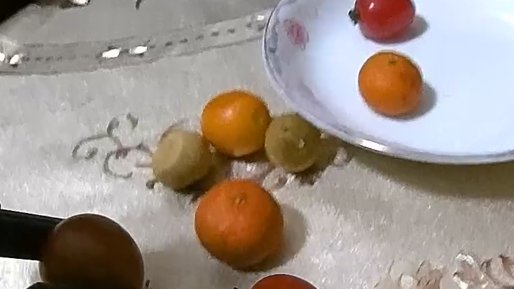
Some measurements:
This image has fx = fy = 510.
Trimming the image from the top edge downward, which of the orange located at (239, 220) or the small red tomato located at (384, 13) stays visible longer?
The orange
If motion from the small red tomato located at (384, 13)'s position to the orange located at (239, 220)'s position continued one more equal step, would it end up to the left or right of the orange located at (239, 220)?
Left
Two claims: the orange located at (239, 220) is to the left of the small red tomato located at (384, 13), or the orange located at (239, 220) is to the right of the small red tomato located at (384, 13), from the camera's view. Which direction appears in the false claim: left or right?
Right
